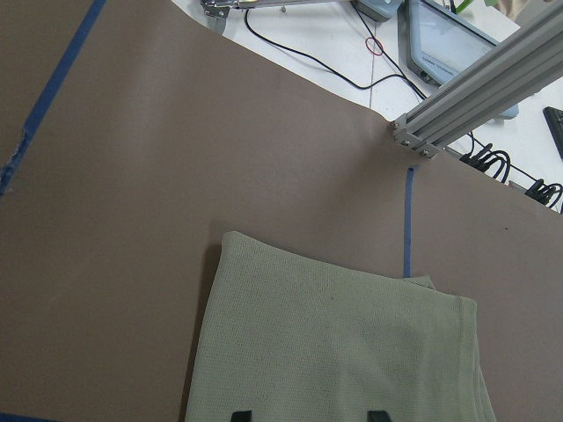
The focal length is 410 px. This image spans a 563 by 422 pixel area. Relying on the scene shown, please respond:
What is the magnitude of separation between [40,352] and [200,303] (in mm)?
117

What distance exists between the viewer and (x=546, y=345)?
0.538 meters

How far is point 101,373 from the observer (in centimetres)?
29.2

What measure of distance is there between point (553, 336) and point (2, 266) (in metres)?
0.638

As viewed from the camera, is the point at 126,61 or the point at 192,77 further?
the point at 192,77

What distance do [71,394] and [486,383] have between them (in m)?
0.424

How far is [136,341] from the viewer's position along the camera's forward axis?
12.18 inches

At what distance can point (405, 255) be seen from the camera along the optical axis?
47.2 centimetres

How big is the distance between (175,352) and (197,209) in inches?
4.87

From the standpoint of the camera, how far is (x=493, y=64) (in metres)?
0.409

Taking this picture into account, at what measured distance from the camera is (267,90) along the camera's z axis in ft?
1.515

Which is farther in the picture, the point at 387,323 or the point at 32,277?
the point at 387,323

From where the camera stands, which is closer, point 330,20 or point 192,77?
point 192,77

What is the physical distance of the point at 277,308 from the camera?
0.372 m

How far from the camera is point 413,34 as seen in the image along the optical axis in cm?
80.6

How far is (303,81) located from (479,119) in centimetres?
21.0

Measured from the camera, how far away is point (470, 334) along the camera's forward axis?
0.476 meters

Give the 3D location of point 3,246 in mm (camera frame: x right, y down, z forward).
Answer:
(-198, 24, 289)

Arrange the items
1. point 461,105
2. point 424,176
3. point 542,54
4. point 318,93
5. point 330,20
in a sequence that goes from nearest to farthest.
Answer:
point 542,54
point 461,105
point 318,93
point 424,176
point 330,20

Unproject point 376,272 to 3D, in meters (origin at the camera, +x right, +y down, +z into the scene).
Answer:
(0.103, 0.065, 0.444)

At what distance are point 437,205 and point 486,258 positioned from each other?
0.098 metres

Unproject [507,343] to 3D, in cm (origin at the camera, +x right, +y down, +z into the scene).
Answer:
(27.7, 16.0, 50.2)

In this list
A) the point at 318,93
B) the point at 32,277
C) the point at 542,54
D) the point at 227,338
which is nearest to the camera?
the point at 32,277
